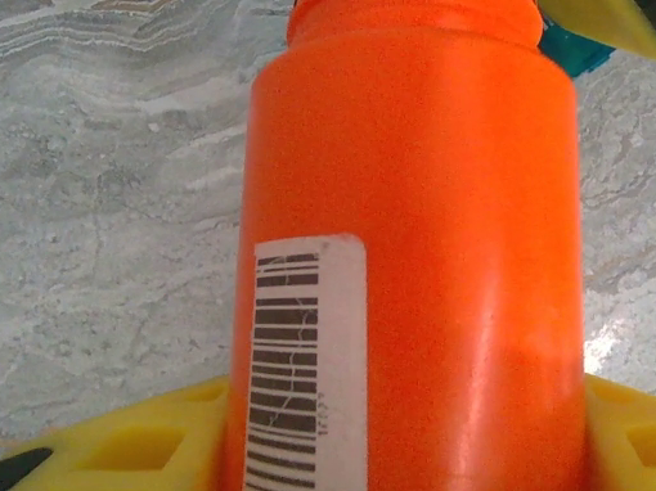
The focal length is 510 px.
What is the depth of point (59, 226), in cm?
12.6
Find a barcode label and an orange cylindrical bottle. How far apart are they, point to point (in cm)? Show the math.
Barcode label: pixel (305, 471), depth ~ 5.7 cm
Orange cylindrical bottle: pixel (408, 372), depth ~ 5.7 cm
Difference in the image plane ~ 1.6 cm
Depth difference = 5.7 - 5.7 = 0.0 cm
Distance = sqrt(difference in the image plane**2 + depth difference**2) = sqrt(1.6**2 + 0.0**2) = 1.6 cm
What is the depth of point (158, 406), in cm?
7.4
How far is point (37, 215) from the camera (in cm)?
12.6
